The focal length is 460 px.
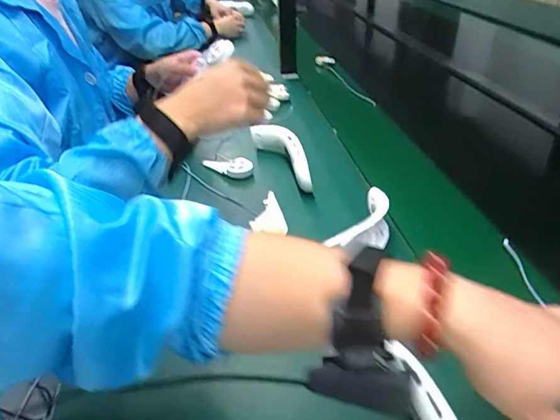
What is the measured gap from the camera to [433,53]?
125.8 centimetres

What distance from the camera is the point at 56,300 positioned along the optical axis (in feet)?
0.826

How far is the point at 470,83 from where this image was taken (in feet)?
3.710

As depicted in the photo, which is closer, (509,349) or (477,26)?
(509,349)

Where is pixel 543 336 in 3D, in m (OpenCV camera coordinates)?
(0.157, 0.076, 0.273)

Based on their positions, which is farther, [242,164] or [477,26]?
[477,26]

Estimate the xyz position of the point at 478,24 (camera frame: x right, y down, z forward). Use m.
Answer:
(0.750, -0.703, 1.728)

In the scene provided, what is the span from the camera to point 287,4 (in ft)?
3.714

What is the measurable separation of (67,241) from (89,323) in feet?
0.160

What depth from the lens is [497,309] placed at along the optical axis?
279mm

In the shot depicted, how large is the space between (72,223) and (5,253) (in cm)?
4.0

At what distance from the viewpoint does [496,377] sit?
0.264 meters

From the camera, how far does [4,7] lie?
55.9 centimetres

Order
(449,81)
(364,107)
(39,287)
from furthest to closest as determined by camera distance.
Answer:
(449,81), (364,107), (39,287)

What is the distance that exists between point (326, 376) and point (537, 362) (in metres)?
0.132

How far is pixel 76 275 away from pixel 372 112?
85.5cm

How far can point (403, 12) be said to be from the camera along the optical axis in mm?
2573

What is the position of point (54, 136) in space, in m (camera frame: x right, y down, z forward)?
(-0.273, -0.089, 0.553)

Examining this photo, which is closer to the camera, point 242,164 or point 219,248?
point 219,248

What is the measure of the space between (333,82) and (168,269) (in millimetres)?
1025

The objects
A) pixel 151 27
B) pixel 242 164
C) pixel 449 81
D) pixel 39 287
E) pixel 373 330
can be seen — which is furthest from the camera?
pixel 151 27

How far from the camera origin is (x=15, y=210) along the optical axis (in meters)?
0.251

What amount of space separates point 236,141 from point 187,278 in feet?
1.912
